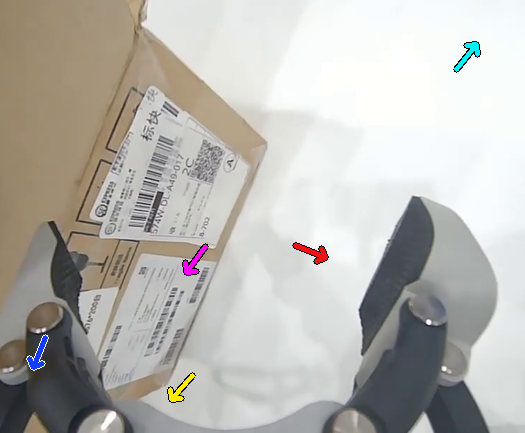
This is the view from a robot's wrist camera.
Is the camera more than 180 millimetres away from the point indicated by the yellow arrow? Yes
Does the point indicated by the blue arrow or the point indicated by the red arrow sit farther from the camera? The point indicated by the red arrow
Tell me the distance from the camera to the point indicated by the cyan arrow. 237 millimetres
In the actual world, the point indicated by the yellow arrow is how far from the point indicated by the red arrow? 182 millimetres
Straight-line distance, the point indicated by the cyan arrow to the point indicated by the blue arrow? 302 millimetres
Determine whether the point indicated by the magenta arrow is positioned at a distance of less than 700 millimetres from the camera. Yes
